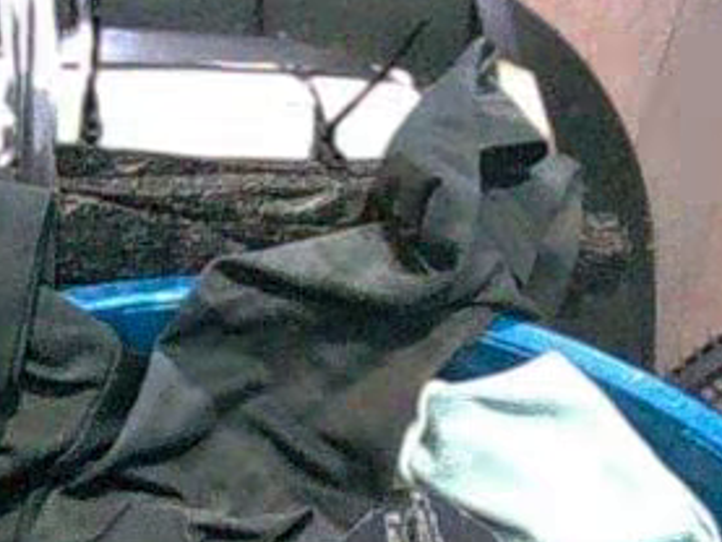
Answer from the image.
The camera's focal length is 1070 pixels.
[request] how far away is the surface at (x=543, y=499) from the camera in this shot
A) 131 millimeters
B) 287 millimeters
C) 425 millimeters
D) 194 millimeters
[reply] B
[request] how far away is the surface at (x=269, y=485) from the camera in this shot
A) 568 millimeters
B) 294 millimeters
[reply] B
[request] how far away is the surface at (x=178, y=426) from the camera in this shot
A) 285 millimeters
B) 87 millimeters
C) 157 millimeters
[reply] A
[request] how far away is the surface at (x=56, y=157) from the camera in this shot
A) 604 millimeters
B) 150 millimeters
C) 301 millimeters
D) 1211 millimeters
[reply] C
[request] how far away is the surface at (x=66, y=415) from the camera in this shot
A) 268 millimeters
B) 60 millimeters
C) 127 millimeters
[reply] A
[request] how far away is the surface at (x=606, y=360) from the camera in this shot
A) 68 millimeters
B) 144 millimeters
C) 305 millimeters
[reply] C
[request] The surface at (x=678, y=452) — depth?
A) 31 millimeters
B) 65 millimeters
C) 137 millimeters
D) 291 millimeters
[reply] D
[request] Using depth, how far is the surface at (x=269, y=485) from the surface at (x=56, y=157)?
A) 113 millimeters
B) 60 millimeters
C) 212 millimeters
D) 400 millimeters
[reply] A
